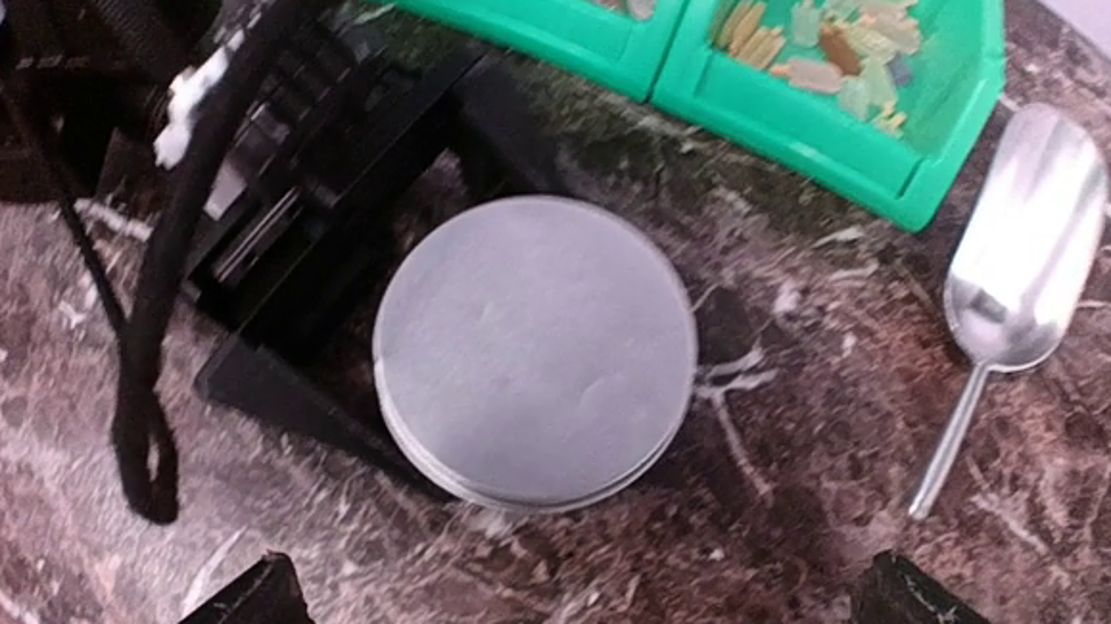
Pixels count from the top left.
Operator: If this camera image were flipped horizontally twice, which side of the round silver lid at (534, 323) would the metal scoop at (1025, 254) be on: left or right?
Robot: Right.
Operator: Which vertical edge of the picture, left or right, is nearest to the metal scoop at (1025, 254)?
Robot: Right.
